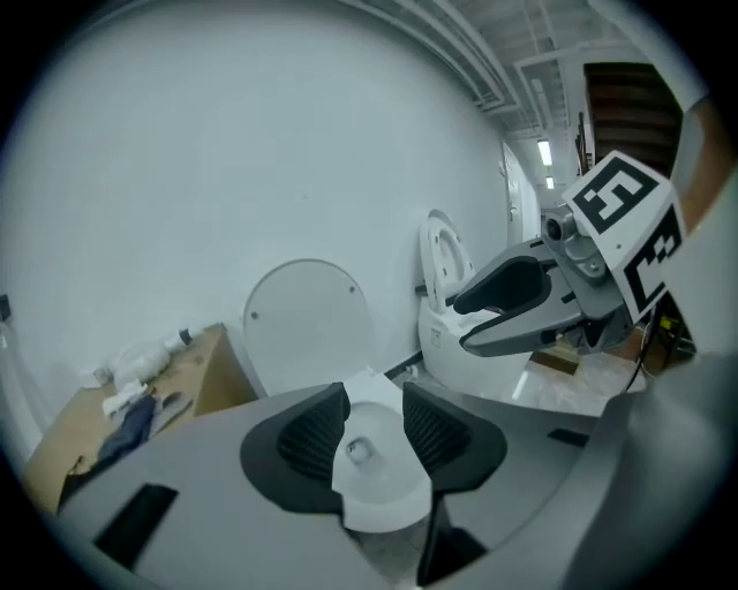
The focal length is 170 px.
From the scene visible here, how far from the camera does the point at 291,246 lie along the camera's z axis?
0.596 metres

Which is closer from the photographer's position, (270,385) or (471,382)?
(270,385)

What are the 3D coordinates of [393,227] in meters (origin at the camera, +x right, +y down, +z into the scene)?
(0.115, -0.357, 0.860)

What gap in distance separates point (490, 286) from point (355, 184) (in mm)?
744

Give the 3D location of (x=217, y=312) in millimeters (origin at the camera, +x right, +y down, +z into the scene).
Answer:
(-527, 56, 481)

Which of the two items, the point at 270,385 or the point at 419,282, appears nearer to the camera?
the point at 270,385

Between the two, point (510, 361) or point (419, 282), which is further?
point (419, 282)

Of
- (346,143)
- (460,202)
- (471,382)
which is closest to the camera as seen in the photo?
(346,143)

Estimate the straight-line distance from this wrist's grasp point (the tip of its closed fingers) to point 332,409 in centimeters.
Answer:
4.1

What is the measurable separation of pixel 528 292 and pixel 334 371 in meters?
0.519

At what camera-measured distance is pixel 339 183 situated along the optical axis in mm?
652

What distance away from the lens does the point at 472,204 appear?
1.329m

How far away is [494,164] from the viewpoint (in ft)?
5.291

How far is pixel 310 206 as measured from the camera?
1.994 ft

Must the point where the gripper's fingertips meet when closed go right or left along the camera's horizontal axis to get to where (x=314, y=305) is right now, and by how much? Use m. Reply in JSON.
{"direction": "left", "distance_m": 0.164}

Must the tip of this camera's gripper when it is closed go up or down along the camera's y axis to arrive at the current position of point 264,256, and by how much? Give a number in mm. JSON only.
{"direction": "up", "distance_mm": 195}

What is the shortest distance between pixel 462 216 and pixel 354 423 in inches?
60.60

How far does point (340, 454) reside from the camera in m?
0.445

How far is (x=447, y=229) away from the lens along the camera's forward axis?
3.114ft

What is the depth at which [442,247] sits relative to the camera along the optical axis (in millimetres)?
945

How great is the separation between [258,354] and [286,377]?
0.102 metres

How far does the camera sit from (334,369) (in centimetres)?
51.4

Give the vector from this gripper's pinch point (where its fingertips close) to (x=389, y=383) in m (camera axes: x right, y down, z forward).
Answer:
(0.050, 0.230, 0.423)

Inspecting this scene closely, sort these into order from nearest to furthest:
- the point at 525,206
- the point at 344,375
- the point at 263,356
the point at 263,356, the point at 344,375, the point at 525,206

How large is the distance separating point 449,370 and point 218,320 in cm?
106.0

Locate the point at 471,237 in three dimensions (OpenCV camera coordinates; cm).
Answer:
(88.5, -52.3, 138.5)

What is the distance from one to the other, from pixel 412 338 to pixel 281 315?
0.874 metres
